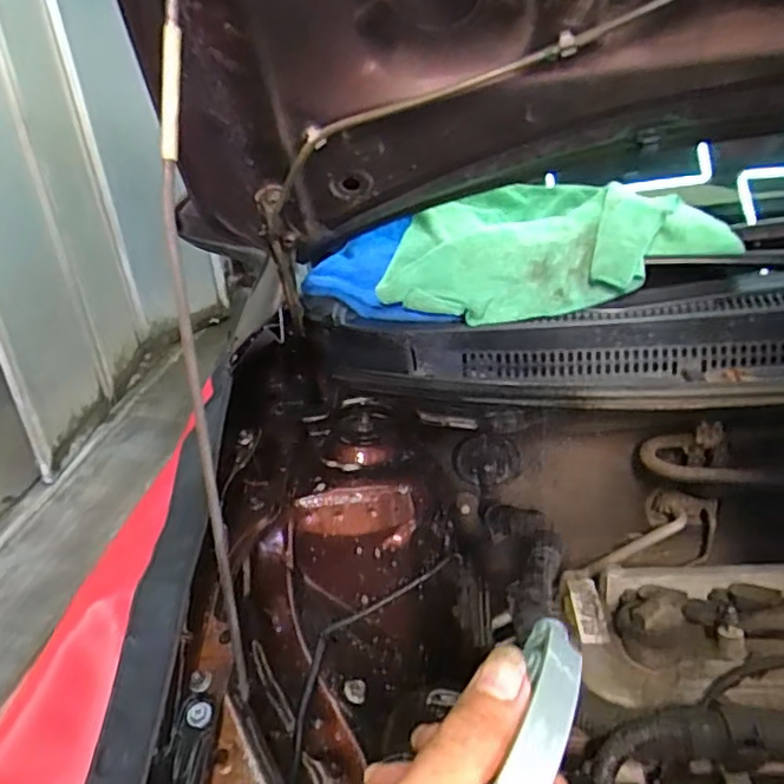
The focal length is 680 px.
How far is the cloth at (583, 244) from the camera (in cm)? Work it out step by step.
Edges: (375, 293), (741, 239)
Actual span: about 40.9 cm
Span in the image = sqrt((741 - 375)^2 + (293 - 239)^2) = 370 px
Depth = focal length * actual span / span in the image = 680 * 40.9 / 370 = 75.2 cm
